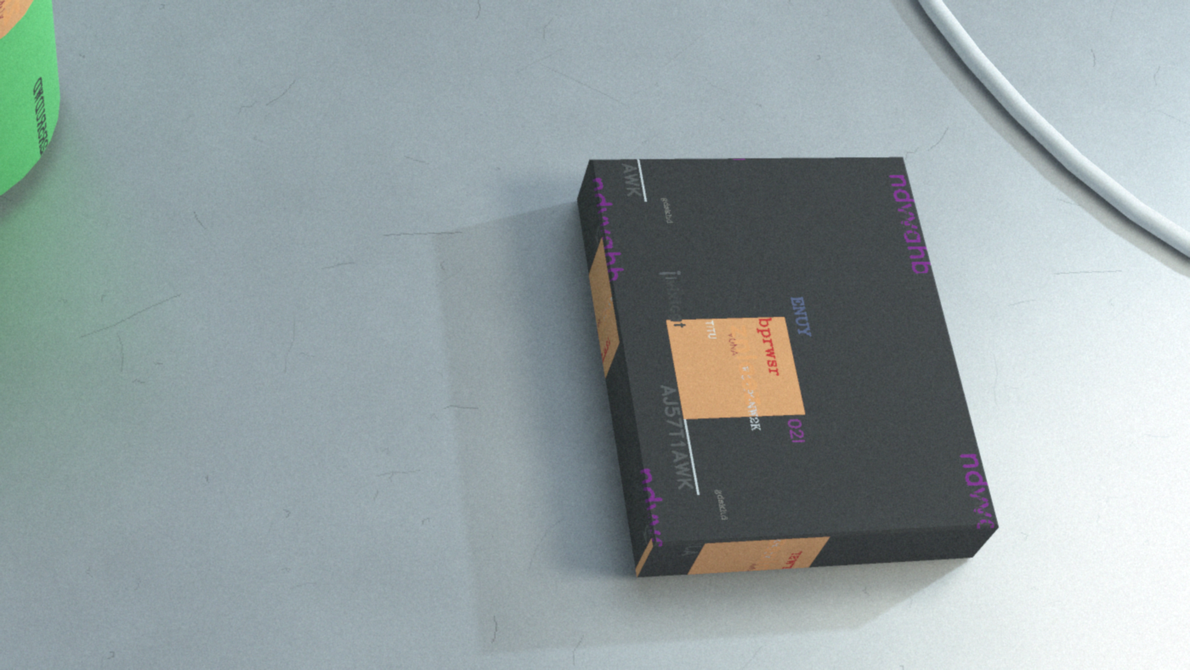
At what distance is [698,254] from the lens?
53.6cm

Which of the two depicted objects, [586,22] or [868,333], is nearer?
[868,333]

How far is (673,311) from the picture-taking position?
1.724ft

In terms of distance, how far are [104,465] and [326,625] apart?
71 millimetres

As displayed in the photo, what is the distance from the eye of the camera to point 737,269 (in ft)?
1.759

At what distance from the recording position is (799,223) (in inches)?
21.59

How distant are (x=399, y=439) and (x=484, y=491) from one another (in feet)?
0.088

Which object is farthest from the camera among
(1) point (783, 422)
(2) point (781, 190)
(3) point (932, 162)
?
(3) point (932, 162)

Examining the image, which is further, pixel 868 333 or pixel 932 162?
pixel 932 162

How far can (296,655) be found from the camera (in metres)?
0.480

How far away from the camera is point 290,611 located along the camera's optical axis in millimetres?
485

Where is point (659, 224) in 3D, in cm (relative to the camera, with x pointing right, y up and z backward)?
(1.8, 3.1, -53.9)

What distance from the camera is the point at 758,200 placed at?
21.64 inches

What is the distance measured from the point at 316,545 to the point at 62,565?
63 millimetres

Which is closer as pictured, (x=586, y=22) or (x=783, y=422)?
(x=783, y=422)

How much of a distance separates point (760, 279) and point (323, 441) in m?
0.128

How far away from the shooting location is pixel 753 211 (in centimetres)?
54.7

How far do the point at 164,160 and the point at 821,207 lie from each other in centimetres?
18.7

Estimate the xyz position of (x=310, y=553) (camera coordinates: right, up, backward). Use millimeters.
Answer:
(-73, -56, -494)

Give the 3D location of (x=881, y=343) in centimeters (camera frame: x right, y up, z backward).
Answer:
(7.9, -0.2, -53.3)

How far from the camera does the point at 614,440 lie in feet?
1.730

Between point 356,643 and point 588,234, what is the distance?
13.8 cm

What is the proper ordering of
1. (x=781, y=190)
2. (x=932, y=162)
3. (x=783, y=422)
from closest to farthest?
(x=783, y=422)
(x=781, y=190)
(x=932, y=162)
